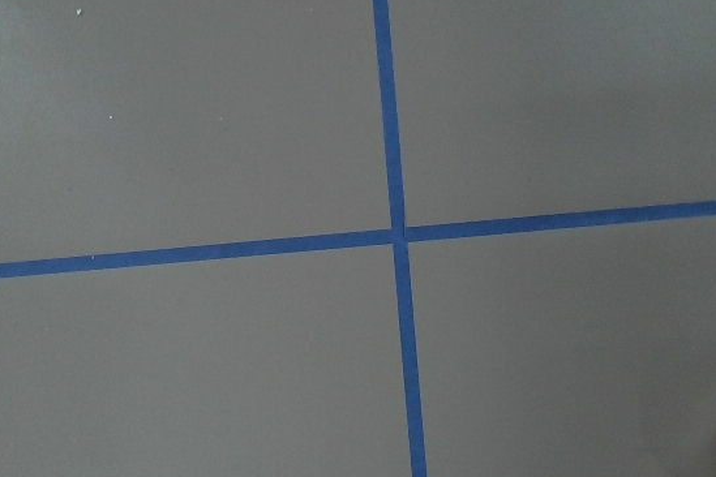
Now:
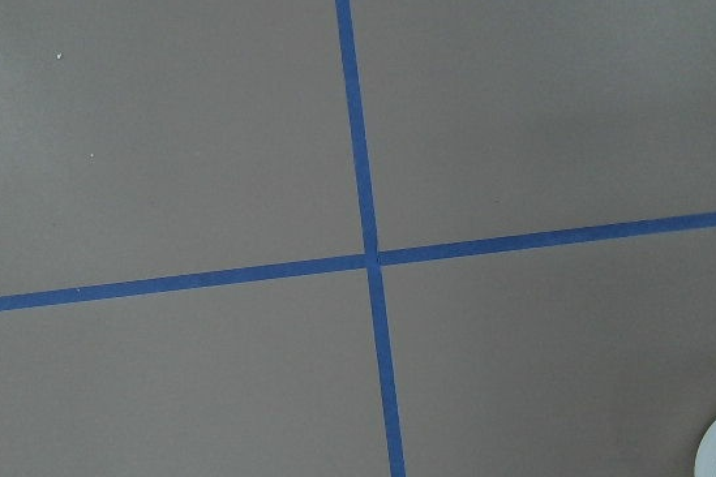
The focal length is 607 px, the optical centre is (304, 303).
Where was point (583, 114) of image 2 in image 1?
[622, 91]
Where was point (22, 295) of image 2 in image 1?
[34, 260]
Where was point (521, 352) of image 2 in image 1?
[549, 336]
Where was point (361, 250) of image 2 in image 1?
[388, 225]
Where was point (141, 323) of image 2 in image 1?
[157, 294]
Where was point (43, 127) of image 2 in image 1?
[60, 86]
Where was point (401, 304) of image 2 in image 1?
[427, 282]
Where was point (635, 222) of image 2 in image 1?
[672, 205]
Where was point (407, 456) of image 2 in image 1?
[428, 439]
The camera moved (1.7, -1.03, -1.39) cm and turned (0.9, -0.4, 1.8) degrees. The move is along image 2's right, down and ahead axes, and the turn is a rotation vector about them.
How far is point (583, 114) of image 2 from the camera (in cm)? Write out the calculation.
Match in image 1: (622, 91)
Lens distortion: small
Without the rotation = (622, 91) rotated by (-0.9, 0.4, -1.8) degrees = (619, 91)
Disparity in x = 619 - 583 = 36 px
Pixels from centre = 619 - 304 = 315 px
Depth = (focal length * move right - pixels from centre * move ahead) / disparity = (607 * 1.7 - 315 * (-1.39)) / 36 = (1031.9 - (-437.85)) / 36 = 1469.75 / 36 = 40.8 cm
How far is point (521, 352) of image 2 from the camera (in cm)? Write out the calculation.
Match in image 1: (549, 336)
Lens distortion: small
Without the rotation = (549, 336) rotated by (-0.9, 0.4, -1.8) degrees = (555, 338)
Disparity in x = 555 - 521 = 34 px
Pixels from centre = 555 - 304 = 251 px
Depth = (focal length * move right - pixels from centre * move ahead) / disparity = (607 * 1.7 - 251 * (-1.39)) / 34 = (1031.9 - (-348.89)) / 34 = 1380.79 / 34 = 40.6 cm
